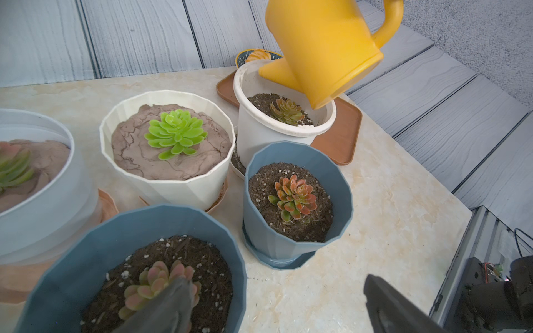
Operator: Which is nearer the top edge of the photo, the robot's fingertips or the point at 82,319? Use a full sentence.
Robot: The robot's fingertips are nearer the top of the photo than the point at 82,319.
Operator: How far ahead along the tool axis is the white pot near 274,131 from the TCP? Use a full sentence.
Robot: For the fingertips to be even with the white pot near 274,131, the arm must advance 19.1 cm.
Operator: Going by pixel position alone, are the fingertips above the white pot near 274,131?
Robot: No.
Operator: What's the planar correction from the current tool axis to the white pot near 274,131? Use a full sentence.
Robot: The alignment correction needed for the white pot near 274,131 in the gripper frame is 0.3 cm right and 2.4 cm up.
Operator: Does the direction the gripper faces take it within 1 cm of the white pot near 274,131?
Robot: no
